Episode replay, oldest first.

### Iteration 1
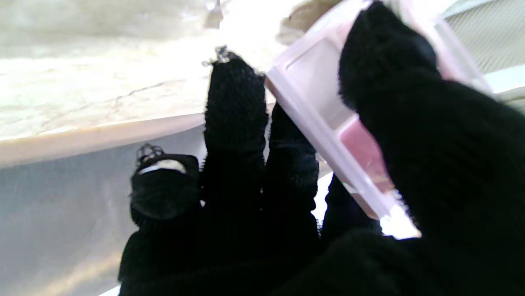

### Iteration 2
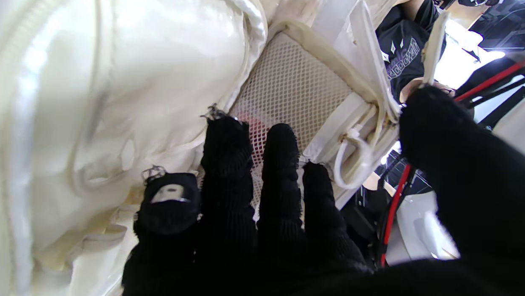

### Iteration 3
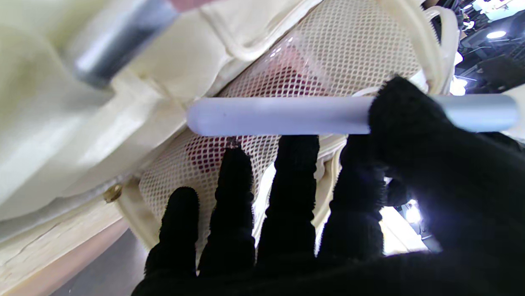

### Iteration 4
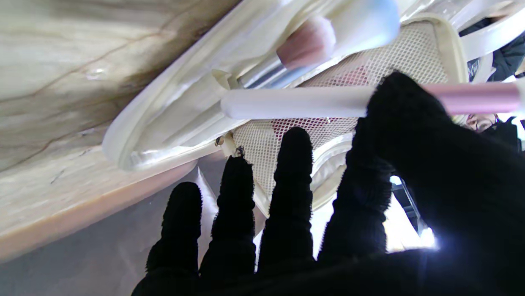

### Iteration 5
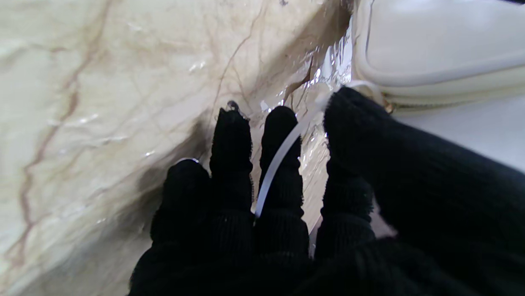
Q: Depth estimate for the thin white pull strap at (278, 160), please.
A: 10.9 cm
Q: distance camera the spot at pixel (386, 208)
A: 5.7 cm
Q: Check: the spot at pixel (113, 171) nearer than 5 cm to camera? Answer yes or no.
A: No
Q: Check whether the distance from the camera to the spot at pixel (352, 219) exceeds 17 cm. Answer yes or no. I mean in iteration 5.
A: No
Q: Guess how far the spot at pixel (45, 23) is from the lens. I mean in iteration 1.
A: 10.9 cm
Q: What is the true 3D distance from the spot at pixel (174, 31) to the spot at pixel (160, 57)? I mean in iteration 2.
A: 1.3 cm
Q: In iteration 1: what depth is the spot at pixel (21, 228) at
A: 26.8 cm
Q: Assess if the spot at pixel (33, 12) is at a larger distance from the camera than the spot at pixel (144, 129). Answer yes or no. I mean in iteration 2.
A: No
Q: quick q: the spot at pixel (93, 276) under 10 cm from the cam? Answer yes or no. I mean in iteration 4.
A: No
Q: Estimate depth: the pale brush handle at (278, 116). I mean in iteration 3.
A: 9.2 cm
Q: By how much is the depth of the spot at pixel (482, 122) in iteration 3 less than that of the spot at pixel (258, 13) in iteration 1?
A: 4.6 cm
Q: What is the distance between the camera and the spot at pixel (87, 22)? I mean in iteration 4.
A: 6.7 cm
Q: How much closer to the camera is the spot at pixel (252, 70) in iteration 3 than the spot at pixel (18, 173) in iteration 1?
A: 13.9 cm
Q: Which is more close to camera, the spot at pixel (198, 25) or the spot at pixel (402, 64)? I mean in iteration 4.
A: The spot at pixel (198, 25)
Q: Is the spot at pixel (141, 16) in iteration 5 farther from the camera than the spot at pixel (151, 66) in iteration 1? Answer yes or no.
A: No
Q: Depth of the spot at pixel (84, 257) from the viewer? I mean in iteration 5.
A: 9.0 cm
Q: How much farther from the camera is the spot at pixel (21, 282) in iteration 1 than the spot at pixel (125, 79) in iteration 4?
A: 15.2 cm
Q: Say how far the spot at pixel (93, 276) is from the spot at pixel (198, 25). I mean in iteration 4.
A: 39.0 cm
